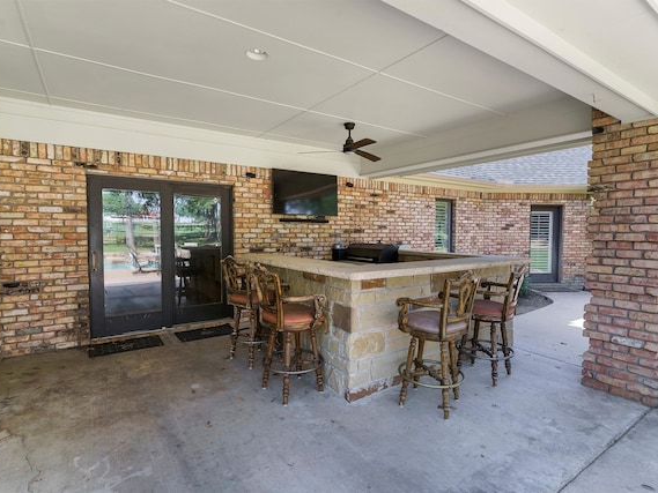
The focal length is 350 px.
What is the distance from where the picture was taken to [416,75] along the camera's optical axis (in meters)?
3.19

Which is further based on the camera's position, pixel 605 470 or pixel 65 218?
pixel 65 218

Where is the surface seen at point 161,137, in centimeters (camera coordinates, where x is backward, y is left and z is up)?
(-473, 222, 144)

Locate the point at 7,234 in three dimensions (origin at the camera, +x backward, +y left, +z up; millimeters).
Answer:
(-3902, 3482, 126)

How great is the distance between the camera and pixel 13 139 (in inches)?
154

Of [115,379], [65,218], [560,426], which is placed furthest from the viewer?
[65,218]

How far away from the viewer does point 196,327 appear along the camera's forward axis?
5045 mm

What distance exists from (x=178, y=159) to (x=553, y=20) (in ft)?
14.3

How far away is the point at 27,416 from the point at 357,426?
2489mm

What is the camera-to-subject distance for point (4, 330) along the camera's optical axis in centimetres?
392

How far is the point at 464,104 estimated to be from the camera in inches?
152

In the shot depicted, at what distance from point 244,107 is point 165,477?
358 cm

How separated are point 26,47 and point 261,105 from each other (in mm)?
2020

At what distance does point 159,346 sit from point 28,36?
3.21 meters

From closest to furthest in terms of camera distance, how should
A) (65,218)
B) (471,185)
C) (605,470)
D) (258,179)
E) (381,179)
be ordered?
1. (605,470)
2. (65,218)
3. (258,179)
4. (381,179)
5. (471,185)

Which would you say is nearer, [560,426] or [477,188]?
[560,426]

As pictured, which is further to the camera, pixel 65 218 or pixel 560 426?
pixel 65 218

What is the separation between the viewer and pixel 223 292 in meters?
5.34

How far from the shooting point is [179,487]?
197 cm

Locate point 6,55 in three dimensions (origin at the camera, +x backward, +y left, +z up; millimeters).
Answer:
(-2933, 2627, 1555)

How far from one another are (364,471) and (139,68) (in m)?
3.62

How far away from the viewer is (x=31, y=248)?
13.2 feet

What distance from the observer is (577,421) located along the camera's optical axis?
265 cm
